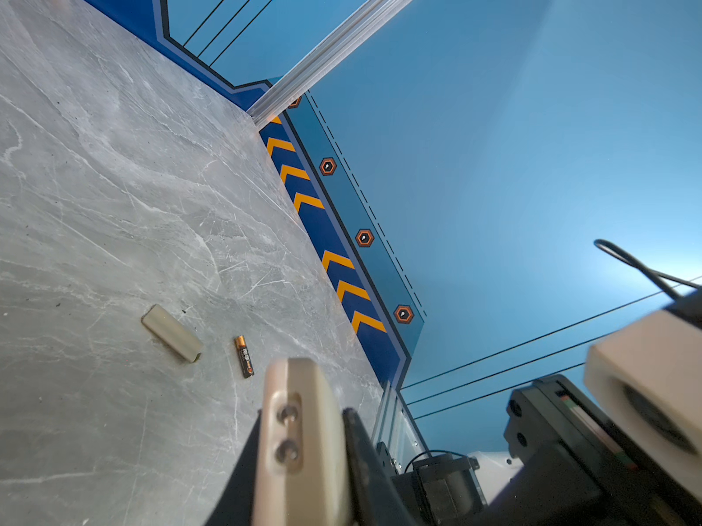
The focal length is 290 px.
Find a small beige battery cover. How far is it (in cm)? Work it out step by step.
Location: (159, 320)
Opposite edges: (148, 312), (199, 355)
Size in pixels = √((199 − 148)² + (355 − 312)²) = 67 px
Real size ≈ 5.9 cm
Distance = focal length × real size ÷ size in pixels = 290 × 5.9 ÷ 67 = 25.5 cm
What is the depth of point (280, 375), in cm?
7.9
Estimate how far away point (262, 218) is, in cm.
53.7
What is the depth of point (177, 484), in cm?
21.7
